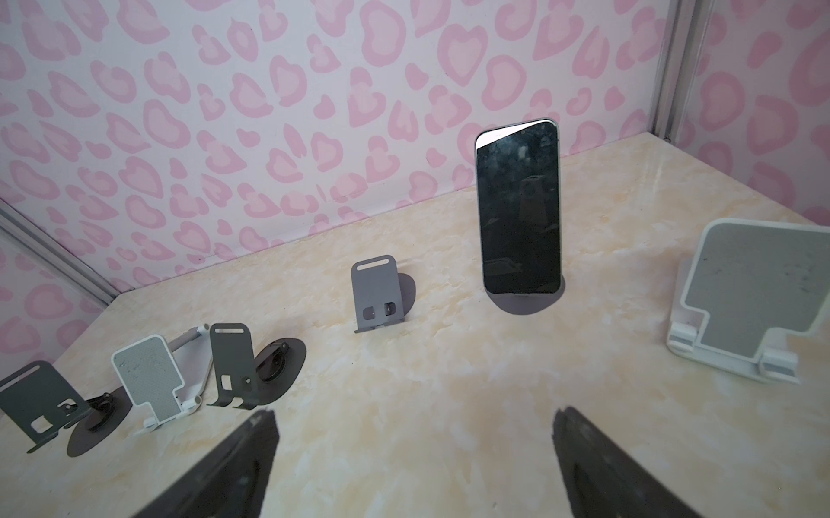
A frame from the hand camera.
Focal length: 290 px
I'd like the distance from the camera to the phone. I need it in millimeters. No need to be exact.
265 mm.
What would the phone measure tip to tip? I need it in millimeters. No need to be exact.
177 mm.
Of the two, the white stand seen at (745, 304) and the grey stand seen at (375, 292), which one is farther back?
The grey stand.
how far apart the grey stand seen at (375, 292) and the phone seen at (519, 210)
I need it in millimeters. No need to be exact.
183 mm.
